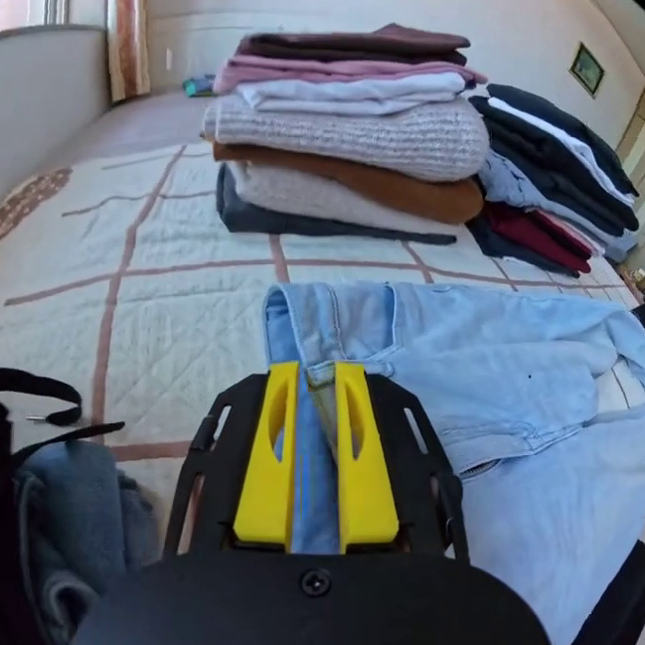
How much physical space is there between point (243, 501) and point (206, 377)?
217 millimetres

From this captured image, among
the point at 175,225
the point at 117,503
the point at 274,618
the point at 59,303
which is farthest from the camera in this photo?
the point at 175,225

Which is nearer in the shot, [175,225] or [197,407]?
[197,407]

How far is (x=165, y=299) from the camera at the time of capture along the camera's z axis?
12.00 inches

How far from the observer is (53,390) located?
0.418ft

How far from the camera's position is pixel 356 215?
1.345ft

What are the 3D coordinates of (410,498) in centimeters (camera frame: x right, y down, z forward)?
(2.5, 4.6, 6.3)

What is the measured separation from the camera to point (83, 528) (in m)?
0.087

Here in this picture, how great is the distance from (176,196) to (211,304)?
0.291 meters

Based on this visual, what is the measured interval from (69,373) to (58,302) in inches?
4.91

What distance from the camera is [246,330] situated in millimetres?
300

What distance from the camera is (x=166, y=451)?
0.667 feet

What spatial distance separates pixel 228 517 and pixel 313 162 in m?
0.368

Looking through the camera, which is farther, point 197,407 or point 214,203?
point 214,203

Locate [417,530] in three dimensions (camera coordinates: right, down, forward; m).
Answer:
(0.025, 0.050, 0.054)

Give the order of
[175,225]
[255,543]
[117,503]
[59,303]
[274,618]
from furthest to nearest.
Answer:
[175,225], [59,303], [117,503], [255,543], [274,618]

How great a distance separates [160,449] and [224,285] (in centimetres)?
20.5

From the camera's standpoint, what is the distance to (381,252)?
0.436 m

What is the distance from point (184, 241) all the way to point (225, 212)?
7.3cm

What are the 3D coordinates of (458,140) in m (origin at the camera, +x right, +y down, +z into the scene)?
(0.189, -0.259, 0.324)

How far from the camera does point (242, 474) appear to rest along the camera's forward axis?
0.223 ft

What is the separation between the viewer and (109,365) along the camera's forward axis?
240 millimetres
